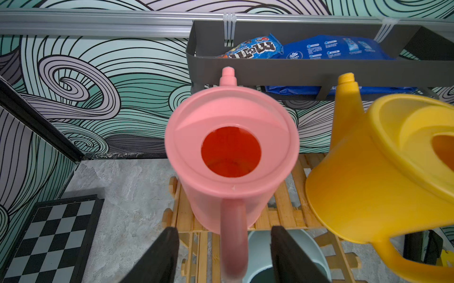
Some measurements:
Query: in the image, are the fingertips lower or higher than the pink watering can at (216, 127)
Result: Lower.
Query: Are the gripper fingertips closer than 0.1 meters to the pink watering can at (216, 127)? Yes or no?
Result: Yes.
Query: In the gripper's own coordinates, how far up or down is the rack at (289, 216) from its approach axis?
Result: 0.078 meters down.
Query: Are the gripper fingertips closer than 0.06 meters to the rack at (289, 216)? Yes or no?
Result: No.
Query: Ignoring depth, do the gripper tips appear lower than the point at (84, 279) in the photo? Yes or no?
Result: No.
